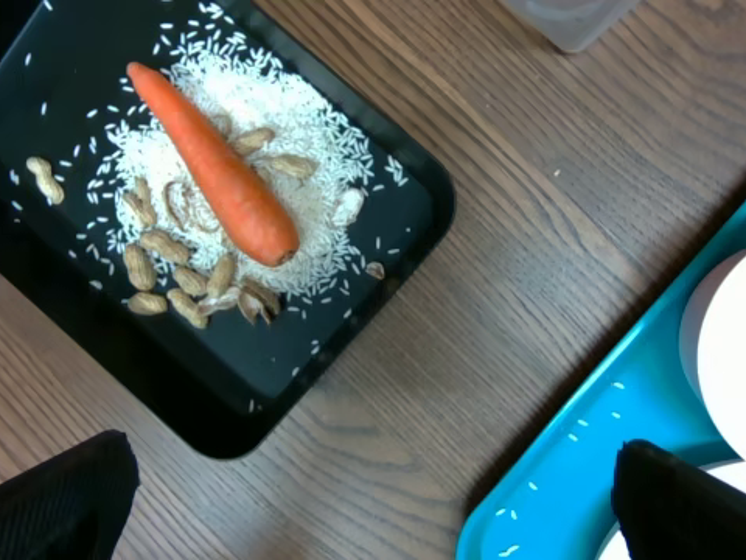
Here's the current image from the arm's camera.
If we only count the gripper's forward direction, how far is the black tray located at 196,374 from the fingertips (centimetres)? 16.7 cm more.
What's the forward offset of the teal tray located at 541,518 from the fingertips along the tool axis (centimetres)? About 12.0 cm.
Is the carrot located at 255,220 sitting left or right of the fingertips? Pretty sure it's left.
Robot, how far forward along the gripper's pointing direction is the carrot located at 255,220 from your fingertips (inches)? About 6.2 in, forward only.
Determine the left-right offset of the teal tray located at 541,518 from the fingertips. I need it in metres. About 0.092 m right.
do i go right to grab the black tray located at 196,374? nope
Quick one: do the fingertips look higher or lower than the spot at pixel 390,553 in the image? The fingertips are higher in the image.
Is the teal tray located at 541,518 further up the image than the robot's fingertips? Nope.
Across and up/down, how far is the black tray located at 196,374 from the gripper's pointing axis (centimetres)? Go 10.3 cm left and 10.4 cm down.
